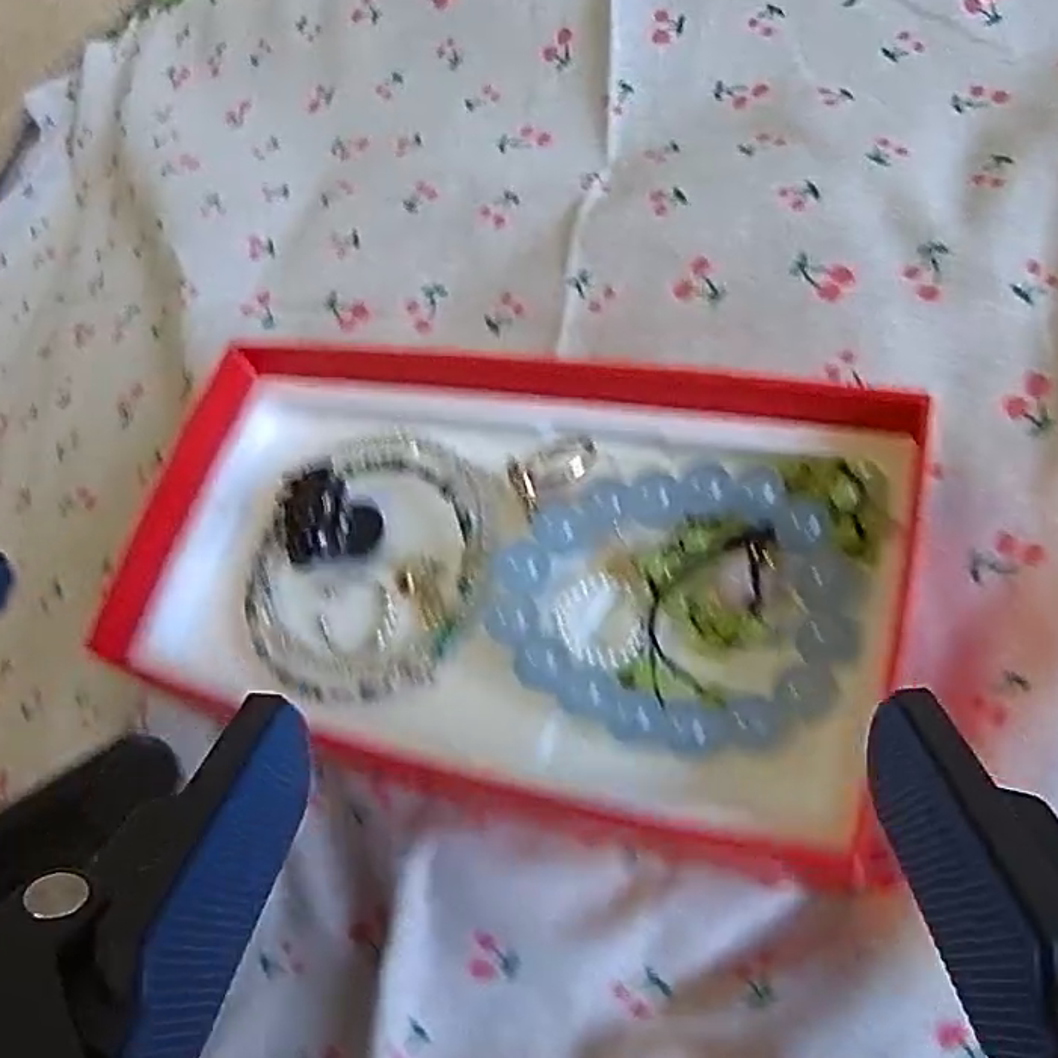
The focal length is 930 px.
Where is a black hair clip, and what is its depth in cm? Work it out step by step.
Position in the image: (325, 527)
Endpoints: (322, 466), (336, 563)
Span in the image = √((336 − 322)² + (563 − 466)²) = 98 px
Physical span ≈ 2.3 cm
Depth = focal length × physical span / span in the image = 930 × 2.3 / 98 = 21.8 cm
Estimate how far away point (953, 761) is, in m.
0.095
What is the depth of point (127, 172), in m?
0.390
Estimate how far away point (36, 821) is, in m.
0.121
